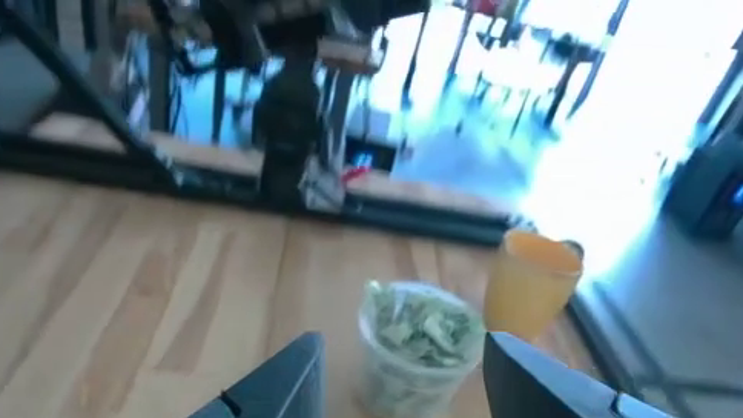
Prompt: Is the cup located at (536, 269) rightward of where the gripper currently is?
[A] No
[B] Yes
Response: [B]

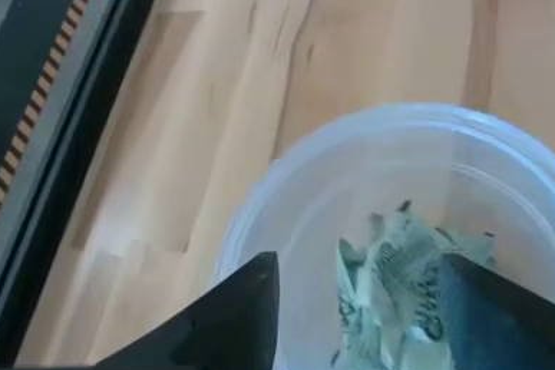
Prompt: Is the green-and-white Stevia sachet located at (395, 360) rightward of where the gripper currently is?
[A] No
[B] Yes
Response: [B]

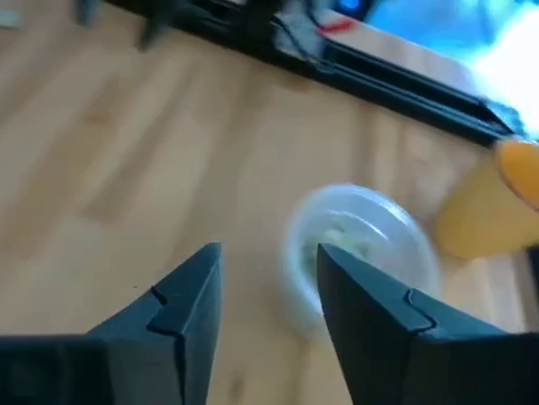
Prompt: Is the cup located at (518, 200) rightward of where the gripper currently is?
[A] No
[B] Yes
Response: [B]

